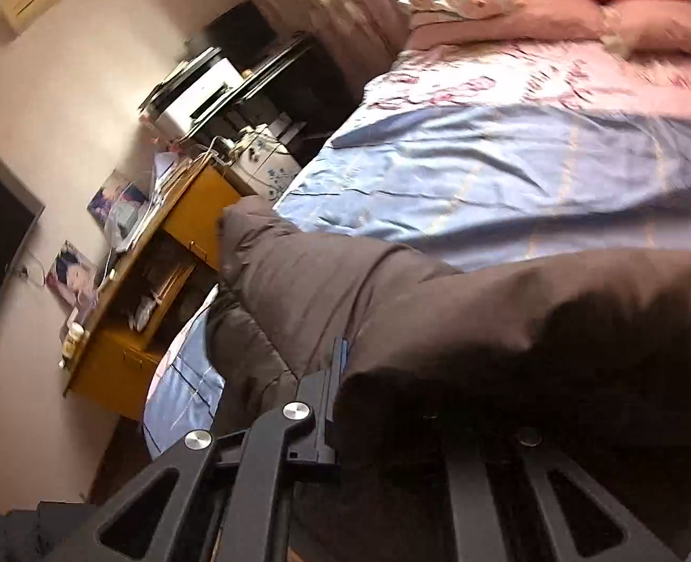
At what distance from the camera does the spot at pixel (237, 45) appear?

1.56 meters, roughly.

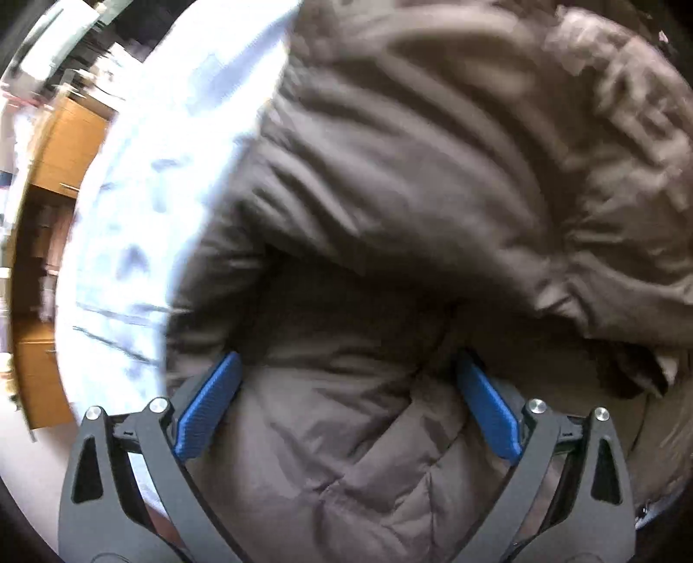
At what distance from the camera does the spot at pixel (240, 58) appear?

0.13 meters, roughly.

